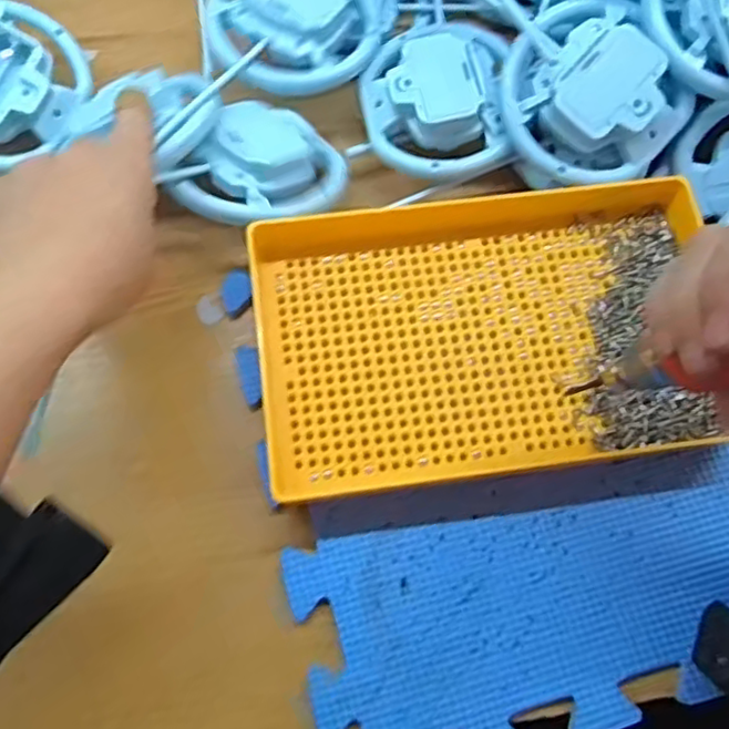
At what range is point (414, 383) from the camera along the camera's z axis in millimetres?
373

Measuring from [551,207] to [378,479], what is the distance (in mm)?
184

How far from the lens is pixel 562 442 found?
36.7cm

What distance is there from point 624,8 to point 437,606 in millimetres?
337

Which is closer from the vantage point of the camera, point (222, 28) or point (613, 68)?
point (613, 68)

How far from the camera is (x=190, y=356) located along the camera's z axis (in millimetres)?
395

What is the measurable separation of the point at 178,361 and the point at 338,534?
13.1cm

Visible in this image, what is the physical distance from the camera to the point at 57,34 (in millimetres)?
427

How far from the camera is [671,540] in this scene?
0.362 meters

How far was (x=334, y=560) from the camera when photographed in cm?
35.6

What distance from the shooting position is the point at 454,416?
36.9 cm

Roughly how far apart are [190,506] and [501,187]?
25.5 centimetres

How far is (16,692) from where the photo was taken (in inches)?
13.10

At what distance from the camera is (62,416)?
37.7 cm

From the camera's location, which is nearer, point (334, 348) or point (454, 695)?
point (454, 695)

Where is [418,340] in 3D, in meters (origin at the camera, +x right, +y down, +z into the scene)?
(0.029, -0.013, 0.381)

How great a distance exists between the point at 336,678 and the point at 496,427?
14.6 cm

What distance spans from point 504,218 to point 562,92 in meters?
0.074

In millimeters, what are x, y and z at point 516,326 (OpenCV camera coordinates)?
(84, -21, 384)

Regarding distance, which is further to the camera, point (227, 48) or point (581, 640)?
point (227, 48)

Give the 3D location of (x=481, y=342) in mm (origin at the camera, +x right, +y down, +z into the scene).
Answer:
(64, -12, 381)
